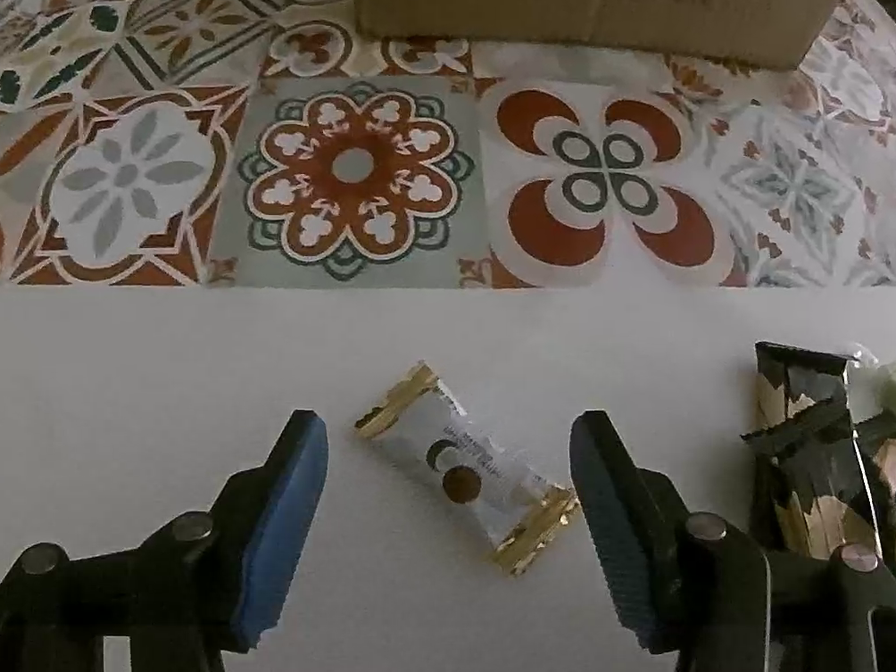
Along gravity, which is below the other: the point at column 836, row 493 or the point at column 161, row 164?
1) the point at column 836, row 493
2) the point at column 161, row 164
2)
